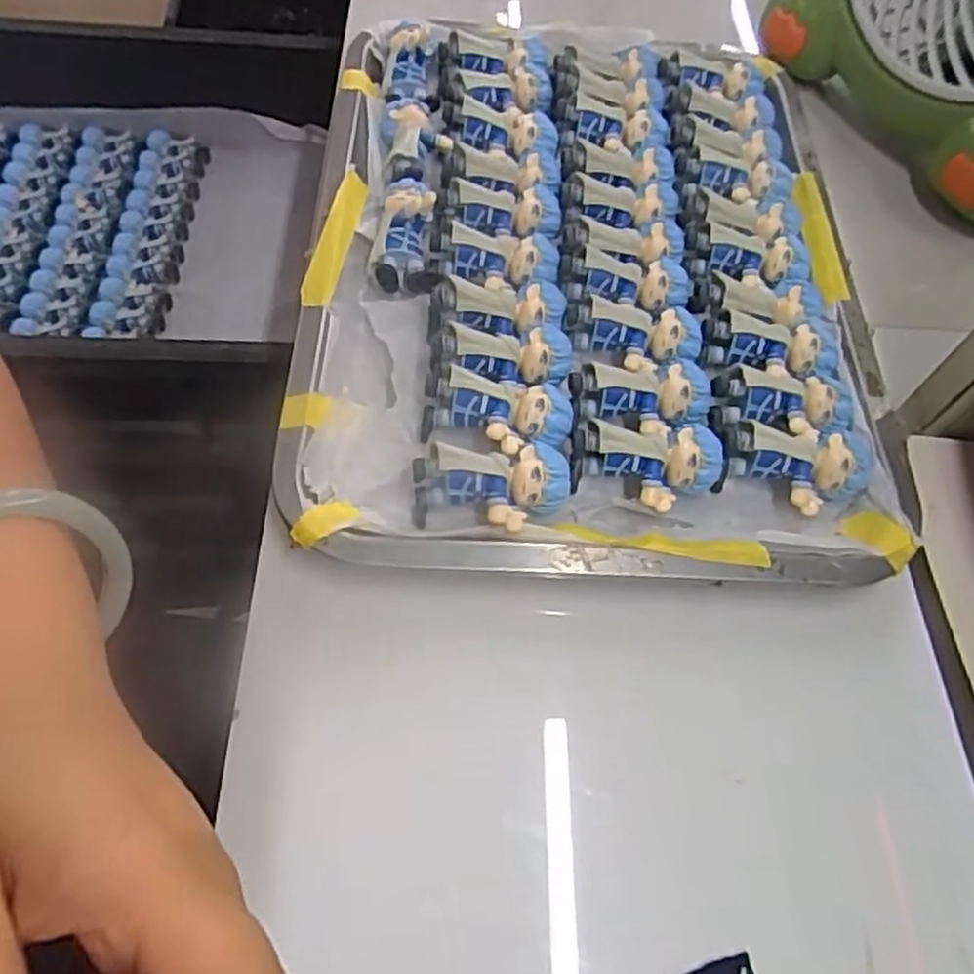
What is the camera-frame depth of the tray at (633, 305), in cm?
36.8
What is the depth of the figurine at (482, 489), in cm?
29.6
